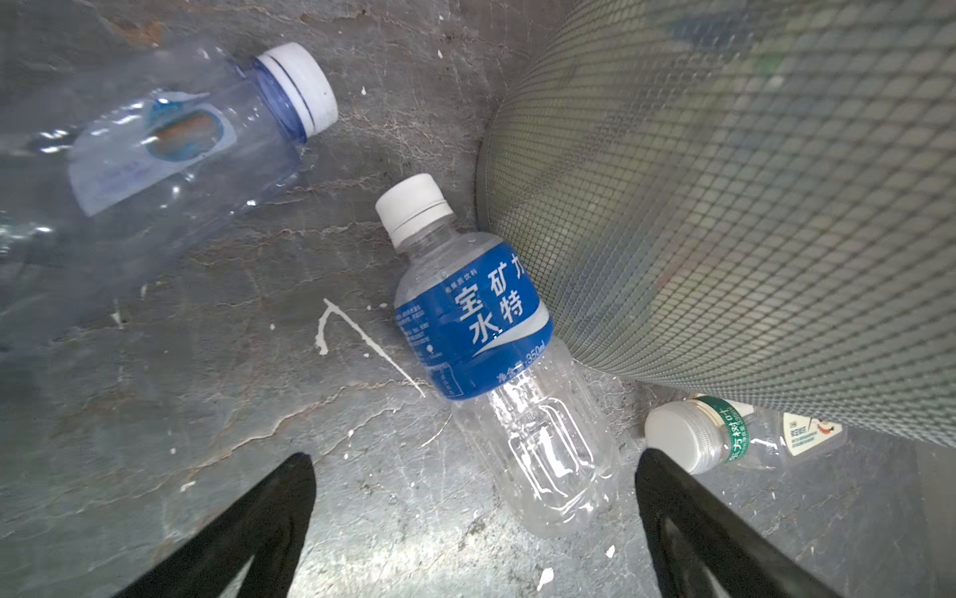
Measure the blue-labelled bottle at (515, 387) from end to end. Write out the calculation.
True span ≈ 16.2 cm
Edges: (395, 185), (593, 517)
Apparent span = √((593 − 395)² + (517 − 185)²) = 387 px
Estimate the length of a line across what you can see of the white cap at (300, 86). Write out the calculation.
True span ≈ 1.7 cm
Edges: (287, 95), (322, 72)
Apparent span = √((322 − 287)² + (95 − 72)²) = 42 px
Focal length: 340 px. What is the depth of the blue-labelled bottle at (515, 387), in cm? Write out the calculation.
Distance from the camera = focal length × true span ÷ apparent span = 340 × 16.2 ÷ 387 = 14.2 cm
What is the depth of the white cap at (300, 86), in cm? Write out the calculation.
Distance from the camera = focal length × true span ÷ apparent span = 340 × 1.7 ÷ 42 = 13.8 cm
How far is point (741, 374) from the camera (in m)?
0.13
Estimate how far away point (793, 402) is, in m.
0.12
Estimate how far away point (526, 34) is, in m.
0.25
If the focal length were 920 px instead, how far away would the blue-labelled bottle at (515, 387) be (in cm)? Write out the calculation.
Distance from the camera = focal length × true span ÷ apparent span = 920 × 16.2 ÷ 387 = 38.5 cm
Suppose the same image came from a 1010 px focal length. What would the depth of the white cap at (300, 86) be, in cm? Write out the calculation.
Distance from the camera = focal length × true span ÷ apparent span = 1010 × 1.7 ÷ 42 = 40.9 cm
